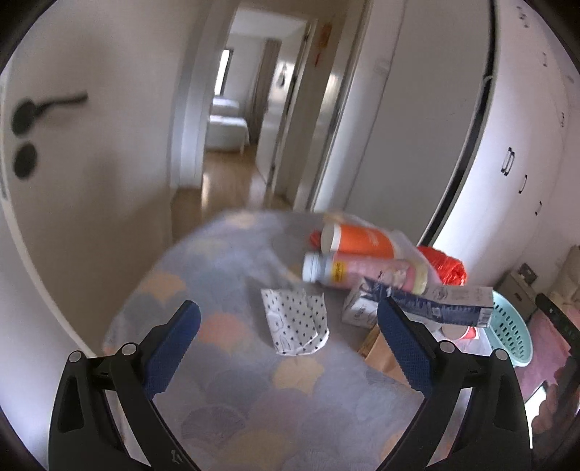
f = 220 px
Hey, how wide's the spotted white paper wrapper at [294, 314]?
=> 0.063 m.
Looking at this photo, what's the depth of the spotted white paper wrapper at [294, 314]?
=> 0.239 m.
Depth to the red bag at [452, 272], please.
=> 0.337 m.
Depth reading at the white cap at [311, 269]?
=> 0.286 m.
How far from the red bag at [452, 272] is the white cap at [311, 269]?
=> 0.285 m.
